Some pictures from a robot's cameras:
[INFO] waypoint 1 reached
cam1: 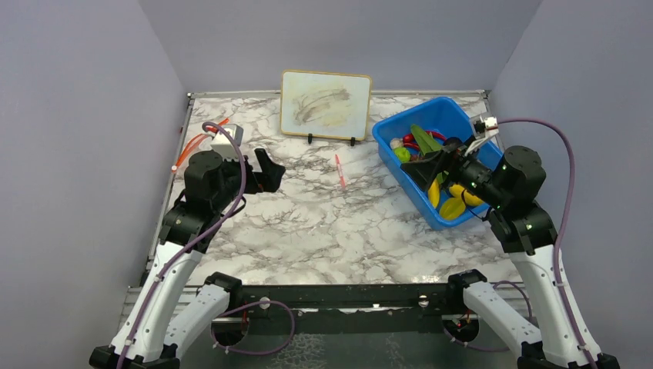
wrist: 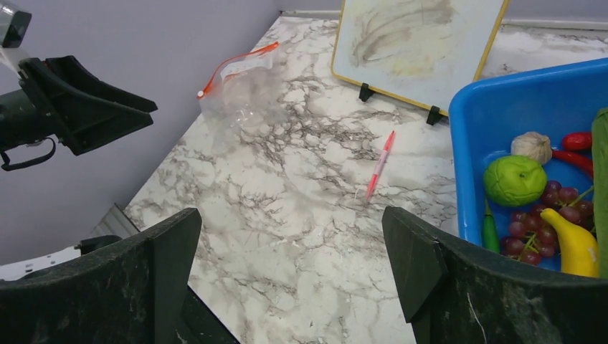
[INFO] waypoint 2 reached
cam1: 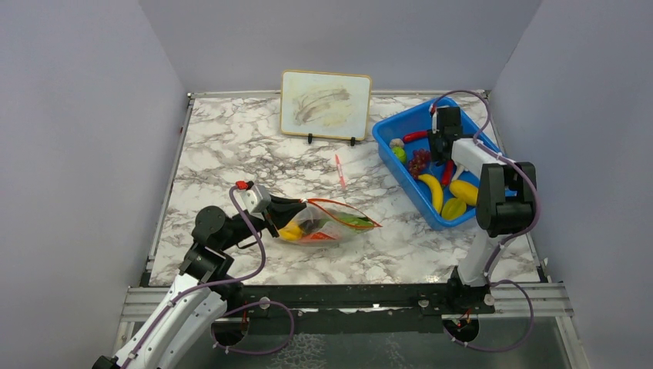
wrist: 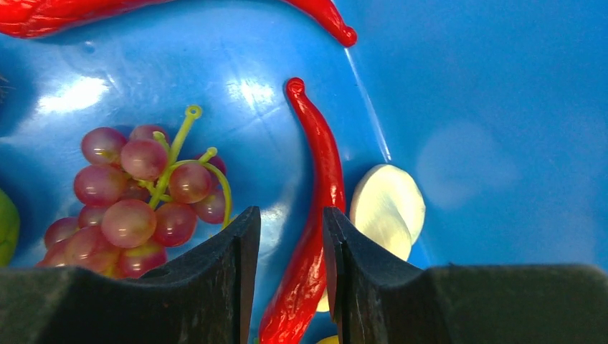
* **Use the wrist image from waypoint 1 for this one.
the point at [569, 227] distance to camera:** 333 millimetres
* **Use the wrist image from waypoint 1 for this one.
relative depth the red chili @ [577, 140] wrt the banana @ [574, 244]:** 66 millimetres
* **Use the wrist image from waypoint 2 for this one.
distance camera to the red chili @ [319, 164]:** 178 millimetres
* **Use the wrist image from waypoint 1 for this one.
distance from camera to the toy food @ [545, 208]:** 341 millimetres
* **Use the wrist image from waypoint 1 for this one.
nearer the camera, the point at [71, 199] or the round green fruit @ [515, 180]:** the round green fruit @ [515, 180]
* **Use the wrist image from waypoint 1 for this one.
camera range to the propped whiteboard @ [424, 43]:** 502 millimetres
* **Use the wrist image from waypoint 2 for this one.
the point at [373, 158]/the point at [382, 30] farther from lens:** the point at [373, 158]
